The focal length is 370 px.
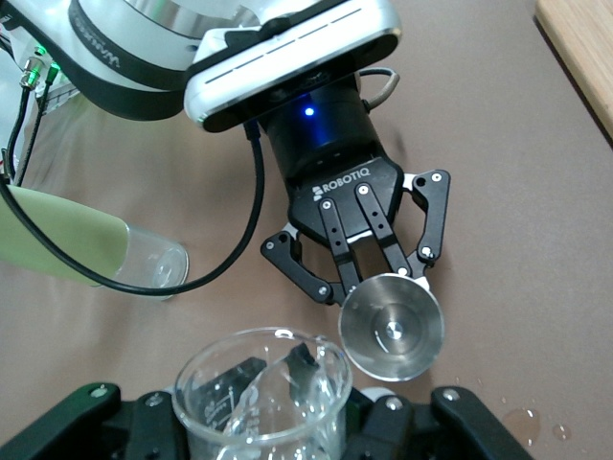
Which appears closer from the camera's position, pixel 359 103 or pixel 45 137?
pixel 359 103

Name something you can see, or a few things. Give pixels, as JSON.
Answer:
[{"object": "glass beaker", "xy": [265, 389]}]

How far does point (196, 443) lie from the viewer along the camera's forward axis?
9.2 cm

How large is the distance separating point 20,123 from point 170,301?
23.01 inches

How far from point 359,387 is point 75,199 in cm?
53.0

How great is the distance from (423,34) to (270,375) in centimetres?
38.1

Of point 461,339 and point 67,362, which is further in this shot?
point 67,362

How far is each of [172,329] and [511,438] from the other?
0.379m

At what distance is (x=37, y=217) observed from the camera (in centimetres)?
29.9

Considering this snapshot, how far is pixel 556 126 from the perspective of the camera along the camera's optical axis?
11.52 inches

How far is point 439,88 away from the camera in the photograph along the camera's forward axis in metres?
0.353

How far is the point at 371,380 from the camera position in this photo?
0.294m

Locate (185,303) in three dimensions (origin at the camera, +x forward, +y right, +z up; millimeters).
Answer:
(409, -137, -79)

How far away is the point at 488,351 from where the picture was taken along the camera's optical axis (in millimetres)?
264

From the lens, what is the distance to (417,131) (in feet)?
1.144

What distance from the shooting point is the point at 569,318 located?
249 millimetres

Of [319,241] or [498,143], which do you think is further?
[498,143]

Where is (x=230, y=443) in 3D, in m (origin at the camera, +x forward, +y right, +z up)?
(0.090, -0.019, -0.052)
